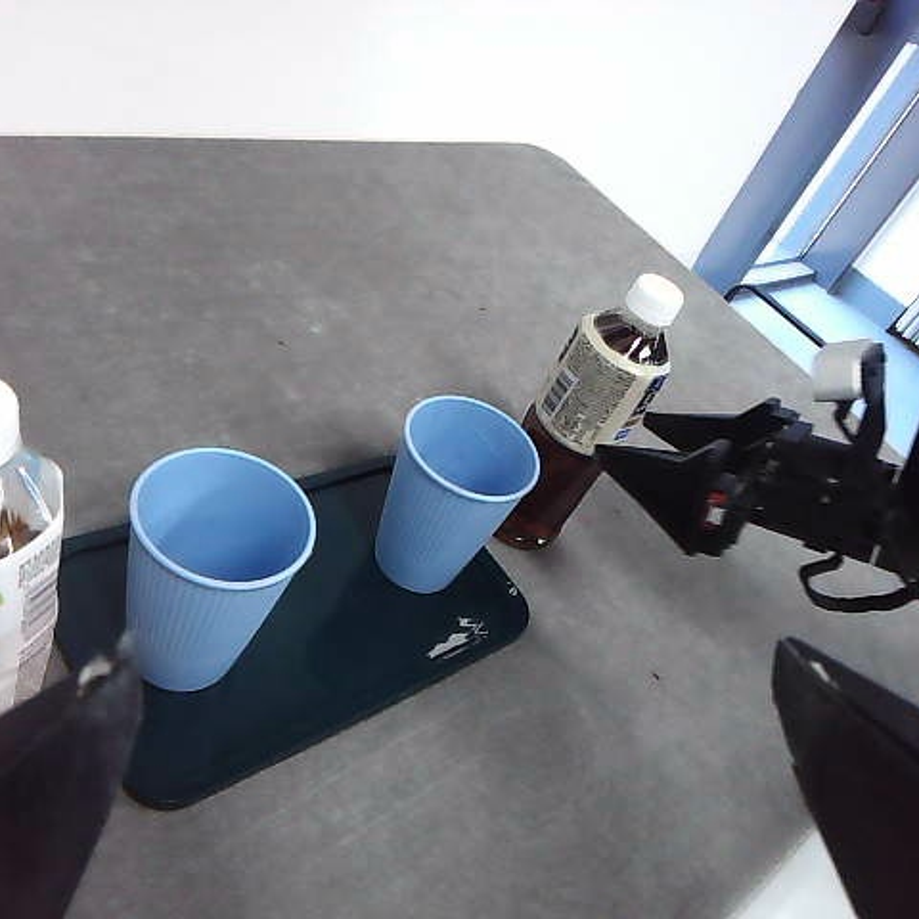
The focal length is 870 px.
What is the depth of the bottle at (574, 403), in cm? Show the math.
Actual size ≈ 5.9 cm
Opposite edges: (544, 386), (627, 434)
Size in the image = √((627 − 544)² + (434 − 386)²) = 96 px
Distance = focal length × actual size ÷ size in the image = 870 × 5.9 ÷ 96 = 53.5 cm
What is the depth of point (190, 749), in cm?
42.5
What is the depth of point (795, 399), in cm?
92.9
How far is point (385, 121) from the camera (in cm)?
95.7
